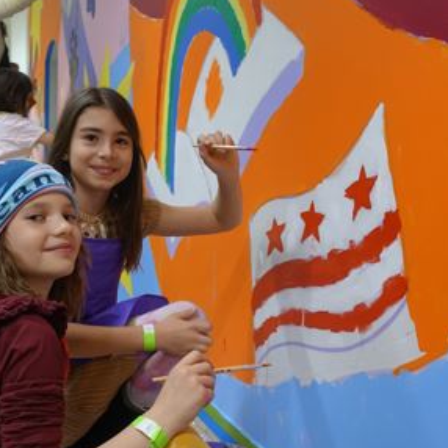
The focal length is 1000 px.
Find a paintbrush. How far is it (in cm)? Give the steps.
Location: (224, 370)
Endpoints: (154, 379), (270, 364)
Span in pixels = √((270 - 154)² + (379 - 364)²) = 117 px
True span ≈ 21.9 cm
Depth = focal length × true span / span in pixels = 1000 × 21.9 / 117 = 187.2 cm
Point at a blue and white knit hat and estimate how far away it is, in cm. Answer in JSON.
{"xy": [3, 199], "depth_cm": 168.7}
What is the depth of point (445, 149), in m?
1.66
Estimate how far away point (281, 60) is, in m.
2.18
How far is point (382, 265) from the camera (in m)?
1.83
